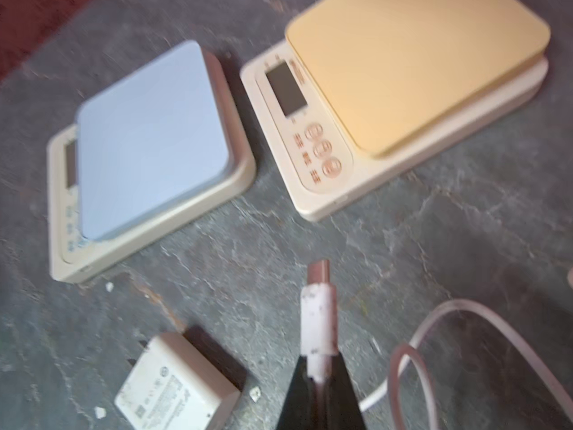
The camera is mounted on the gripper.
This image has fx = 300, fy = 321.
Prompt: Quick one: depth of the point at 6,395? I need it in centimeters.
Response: about 25.9 cm

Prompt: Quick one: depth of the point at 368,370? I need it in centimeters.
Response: about 17.2 cm

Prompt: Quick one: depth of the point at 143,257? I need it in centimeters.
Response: about 25.0 cm

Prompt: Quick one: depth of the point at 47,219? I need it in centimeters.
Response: about 30.2 cm

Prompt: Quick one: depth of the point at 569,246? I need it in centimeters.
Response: about 15.2 cm

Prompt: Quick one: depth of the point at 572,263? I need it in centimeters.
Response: about 15.0 cm

